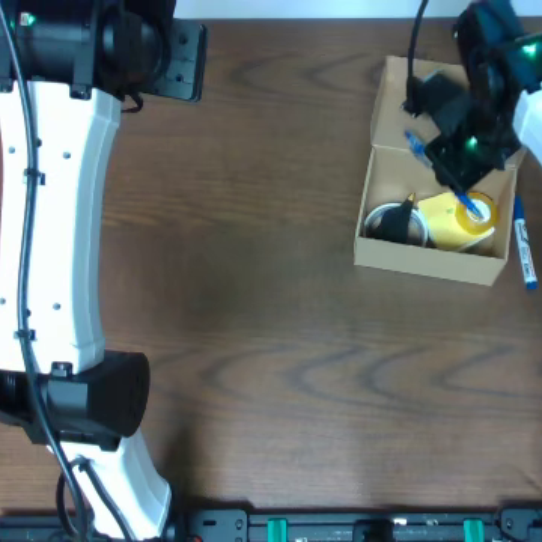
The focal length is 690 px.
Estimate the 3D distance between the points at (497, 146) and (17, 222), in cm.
45.7
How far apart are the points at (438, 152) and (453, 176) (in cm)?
3.1
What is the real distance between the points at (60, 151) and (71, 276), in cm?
7.7
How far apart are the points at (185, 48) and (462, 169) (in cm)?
31.3
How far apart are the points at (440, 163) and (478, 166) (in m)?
0.04
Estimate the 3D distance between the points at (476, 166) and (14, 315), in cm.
48.8
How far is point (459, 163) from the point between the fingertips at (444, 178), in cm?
10.4
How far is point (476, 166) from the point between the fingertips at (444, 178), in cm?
10.5
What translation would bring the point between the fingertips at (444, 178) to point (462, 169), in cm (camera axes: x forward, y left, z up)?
-10.5, -0.4, -0.4
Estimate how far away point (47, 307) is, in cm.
42.4
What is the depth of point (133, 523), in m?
0.64
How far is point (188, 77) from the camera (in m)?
0.59
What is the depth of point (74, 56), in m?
0.41
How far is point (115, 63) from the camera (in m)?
0.43
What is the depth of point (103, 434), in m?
0.50
